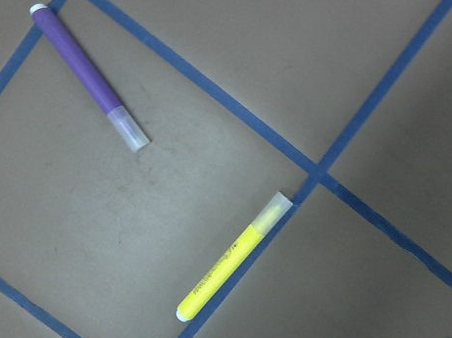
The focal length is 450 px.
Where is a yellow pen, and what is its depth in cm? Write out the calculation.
Pixel: (278, 205)
Edges: (179, 319), (286, 197)
Size in pixels = sqrt((286 - 179)**2 + (319 - 197)**2) = 162 px
True size ~ 12.4 cm
Distance = focal length * true size / size in pixels = 450 * 12.4 / 162 = 34.4 cm
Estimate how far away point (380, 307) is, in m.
0.344
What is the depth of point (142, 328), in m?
0.352
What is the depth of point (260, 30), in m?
0.314
